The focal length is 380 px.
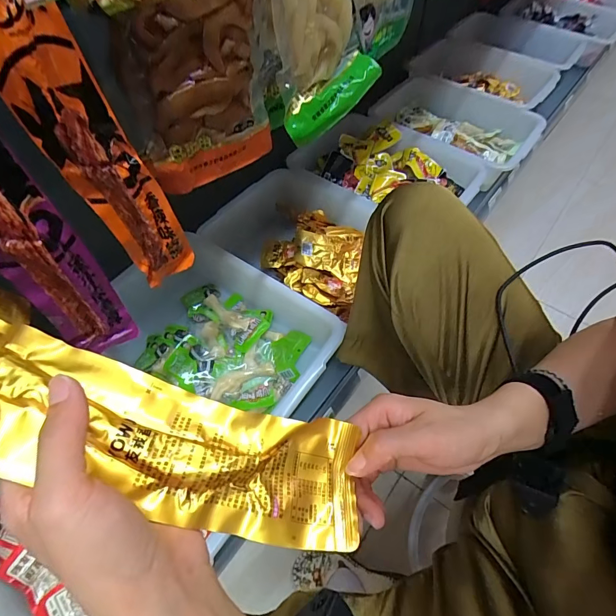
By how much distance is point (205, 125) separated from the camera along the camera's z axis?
437 mm

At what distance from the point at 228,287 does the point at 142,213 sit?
327 millimetres

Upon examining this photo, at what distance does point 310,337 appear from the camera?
26.71 inches

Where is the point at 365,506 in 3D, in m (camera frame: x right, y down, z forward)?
(0.038, 0.133, 0.244)

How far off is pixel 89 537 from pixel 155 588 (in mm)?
37

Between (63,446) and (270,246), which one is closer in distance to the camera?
(63,446)

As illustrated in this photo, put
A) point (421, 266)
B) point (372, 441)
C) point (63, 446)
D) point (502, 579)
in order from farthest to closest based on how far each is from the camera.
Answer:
point (421, 266) → point (502, 579) → point (372, 441) → point (63, 446)

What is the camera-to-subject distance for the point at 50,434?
0.17 m

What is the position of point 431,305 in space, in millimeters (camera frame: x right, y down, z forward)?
(148, -2, 450)

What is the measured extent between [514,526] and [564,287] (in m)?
0.77

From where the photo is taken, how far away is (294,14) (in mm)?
411

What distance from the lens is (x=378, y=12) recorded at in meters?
0.54

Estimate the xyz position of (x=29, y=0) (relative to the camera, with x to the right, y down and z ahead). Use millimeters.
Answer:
(-118, -130, 171)

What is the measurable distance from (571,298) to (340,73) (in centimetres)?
79.6

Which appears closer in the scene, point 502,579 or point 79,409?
point 79,409

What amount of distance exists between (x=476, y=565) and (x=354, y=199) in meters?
0.65

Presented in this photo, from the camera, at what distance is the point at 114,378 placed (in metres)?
0.21

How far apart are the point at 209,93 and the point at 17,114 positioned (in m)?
0.18

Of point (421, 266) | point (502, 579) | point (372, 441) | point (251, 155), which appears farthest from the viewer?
point (251, 155)

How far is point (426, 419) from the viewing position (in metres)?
0.24

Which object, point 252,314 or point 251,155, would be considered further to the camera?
point 252,314

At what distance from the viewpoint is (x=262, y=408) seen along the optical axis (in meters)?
0.60

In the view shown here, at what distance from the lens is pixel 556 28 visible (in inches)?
49.02
